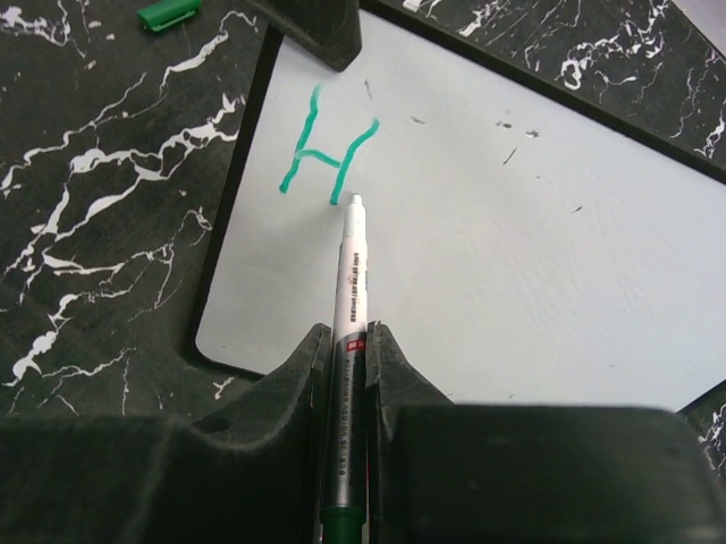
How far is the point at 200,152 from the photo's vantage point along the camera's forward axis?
324 mm

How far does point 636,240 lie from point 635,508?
0.215 m

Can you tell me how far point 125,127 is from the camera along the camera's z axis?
1.025ft

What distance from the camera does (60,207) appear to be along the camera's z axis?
293 mm

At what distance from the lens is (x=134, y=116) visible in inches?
12.40

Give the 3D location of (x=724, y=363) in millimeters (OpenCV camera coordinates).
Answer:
(201, 51, 265)

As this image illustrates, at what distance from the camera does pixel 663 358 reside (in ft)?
0.868

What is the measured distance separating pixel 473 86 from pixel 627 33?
409 mm

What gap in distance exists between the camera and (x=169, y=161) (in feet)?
1.040

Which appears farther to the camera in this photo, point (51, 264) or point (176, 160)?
point (176, 160)

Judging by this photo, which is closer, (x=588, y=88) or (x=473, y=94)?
(x=473, y=94)

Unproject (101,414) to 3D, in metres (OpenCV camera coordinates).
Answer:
(-0.149, 0.081, 0.281)

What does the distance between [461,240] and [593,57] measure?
0.348 metres

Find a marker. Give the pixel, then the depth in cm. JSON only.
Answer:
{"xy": [353, 266], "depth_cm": 15.9}

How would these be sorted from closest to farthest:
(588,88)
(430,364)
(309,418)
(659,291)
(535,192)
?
(309,418) → (535,192) → (659,291) → (430,364) → (588,88)

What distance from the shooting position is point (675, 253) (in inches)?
8.59

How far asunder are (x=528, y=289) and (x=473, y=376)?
72 millimetres

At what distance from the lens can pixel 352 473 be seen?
107mm
